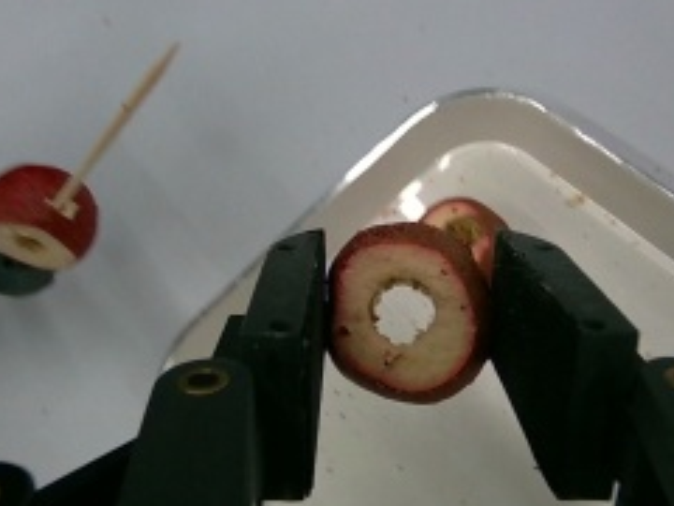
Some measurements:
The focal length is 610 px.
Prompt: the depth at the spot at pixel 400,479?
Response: That's 16.7 cm.

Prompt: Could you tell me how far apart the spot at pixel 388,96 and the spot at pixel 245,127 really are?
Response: Approximately 5.9 cm.

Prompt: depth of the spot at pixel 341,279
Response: 8.4 cm or so.

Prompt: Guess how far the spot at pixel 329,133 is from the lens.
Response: Looks like 22.5 cm.

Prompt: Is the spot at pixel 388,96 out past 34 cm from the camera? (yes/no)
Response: No.

